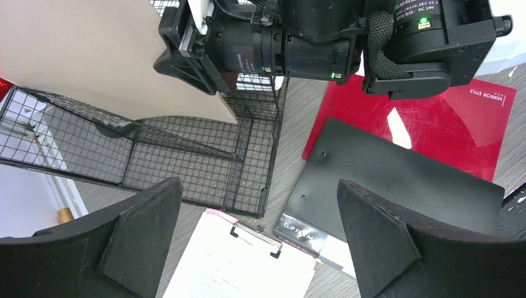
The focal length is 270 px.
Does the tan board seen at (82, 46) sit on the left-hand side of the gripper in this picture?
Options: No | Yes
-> Yes
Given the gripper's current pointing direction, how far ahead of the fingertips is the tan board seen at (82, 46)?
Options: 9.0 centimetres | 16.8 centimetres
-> 16.8 centimetres
